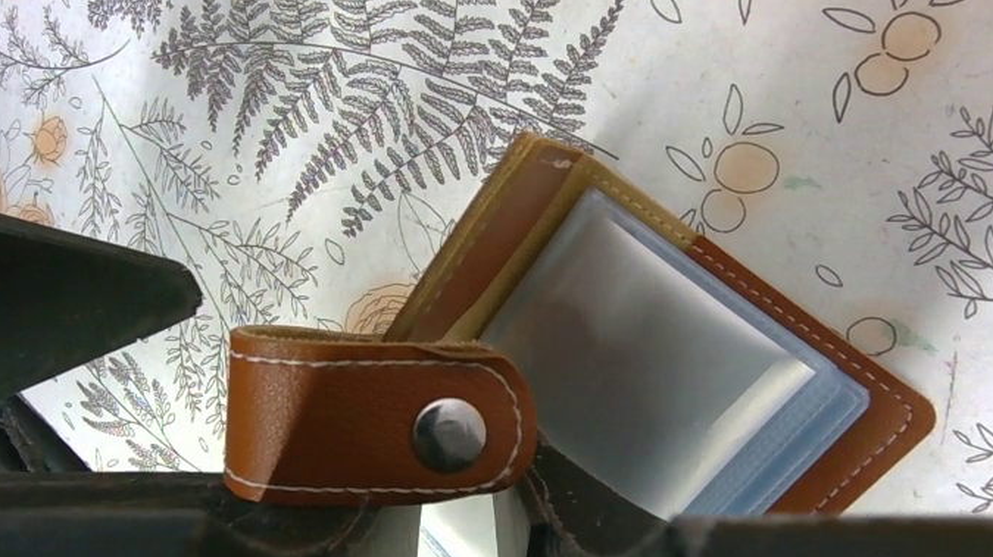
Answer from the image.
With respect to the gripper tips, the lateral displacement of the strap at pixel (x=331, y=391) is 15mm to the left.
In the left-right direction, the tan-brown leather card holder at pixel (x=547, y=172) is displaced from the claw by 18mm to the right.
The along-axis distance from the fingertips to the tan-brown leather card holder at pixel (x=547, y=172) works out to 26mm.
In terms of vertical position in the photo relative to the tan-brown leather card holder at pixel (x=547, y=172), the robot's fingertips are further down.
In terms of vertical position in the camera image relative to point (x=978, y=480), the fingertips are further up.
